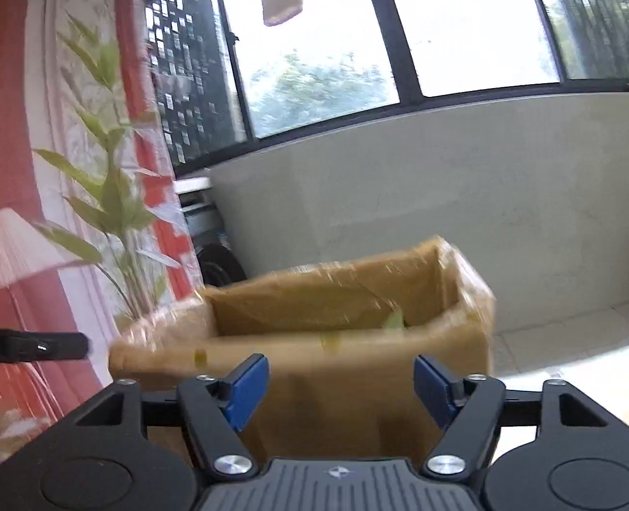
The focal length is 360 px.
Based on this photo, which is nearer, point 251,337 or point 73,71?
point 251,337

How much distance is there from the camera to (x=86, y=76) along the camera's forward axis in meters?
0.601

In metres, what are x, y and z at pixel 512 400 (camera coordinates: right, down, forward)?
(0.052, 0.038, 0.080)

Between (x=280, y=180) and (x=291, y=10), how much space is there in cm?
69.6

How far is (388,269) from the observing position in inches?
14.87

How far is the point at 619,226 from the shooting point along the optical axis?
118.1 centimetres

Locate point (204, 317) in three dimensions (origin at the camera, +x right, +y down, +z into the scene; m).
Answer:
(-0.131, 0.072, 0.414)

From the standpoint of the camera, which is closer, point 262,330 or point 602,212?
point 262,330

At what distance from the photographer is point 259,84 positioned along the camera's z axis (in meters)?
1.558

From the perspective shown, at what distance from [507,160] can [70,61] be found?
4.792ft

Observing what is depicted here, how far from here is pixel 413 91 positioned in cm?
141.6

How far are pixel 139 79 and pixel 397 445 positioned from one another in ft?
3.044

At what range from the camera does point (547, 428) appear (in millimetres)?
58

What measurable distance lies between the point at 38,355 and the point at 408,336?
8.93 inches

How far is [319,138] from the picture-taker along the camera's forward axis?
1416mm

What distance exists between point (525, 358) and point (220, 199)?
1443 millimetres

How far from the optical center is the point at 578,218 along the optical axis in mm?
1234

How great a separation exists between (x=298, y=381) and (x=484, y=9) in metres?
1.760

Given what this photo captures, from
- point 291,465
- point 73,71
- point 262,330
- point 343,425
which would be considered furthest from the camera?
point 73,71

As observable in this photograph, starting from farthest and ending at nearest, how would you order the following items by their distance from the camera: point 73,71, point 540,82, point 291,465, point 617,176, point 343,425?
point 540,82 > point 617,176 > point 73,71 > point 343,425 > point 291,465

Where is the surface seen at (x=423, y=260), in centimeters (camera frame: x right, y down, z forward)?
(11.3, 0.5, 36.4)

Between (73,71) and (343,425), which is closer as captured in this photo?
(343,425)

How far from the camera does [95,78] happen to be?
24.63 inches
